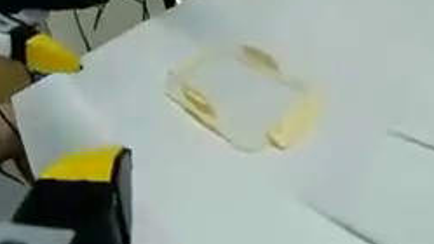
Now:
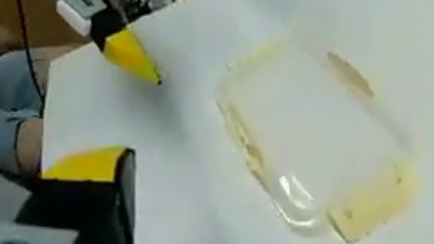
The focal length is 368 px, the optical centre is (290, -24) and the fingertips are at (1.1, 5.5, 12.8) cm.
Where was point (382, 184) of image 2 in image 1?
[297, 113]
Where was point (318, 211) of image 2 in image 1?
[256, 140]
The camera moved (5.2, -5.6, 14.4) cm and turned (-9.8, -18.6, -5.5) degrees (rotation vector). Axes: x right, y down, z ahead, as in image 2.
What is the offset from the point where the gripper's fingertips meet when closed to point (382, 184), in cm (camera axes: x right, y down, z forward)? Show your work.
In image 1: (297, 113)
Lens distortion: too large to triangulate
Estimated depth ≈ 21.7 cm
Right of the camera ≈ 6.3 cm
Down from the camera ≈ 14.2 cm
From the fingertips = (right, down, depth) - fingertips = (6.3, 14.2, 21.7) - (1.1, 5.5, 12.8) = (5.2, 8.7, 8.9) cm
Is that point where the fingertips would close? no
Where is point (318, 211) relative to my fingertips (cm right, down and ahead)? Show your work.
In image 1: (256, 140)
Lens distortion: too large to triangulate
Estimated depth ≈ 20.9 cm
Right of the camera ≈ 1.8 cm
Down from the camera ≈ 15.7 cm
From the fingertips = (right, down, depth) - fingertips = (1.8, 15.7, 20.9) - (1.1, 5.5, 12.8) = (0.7, 10.2, 8.1) cm
Is that point where the fingertips would close? no
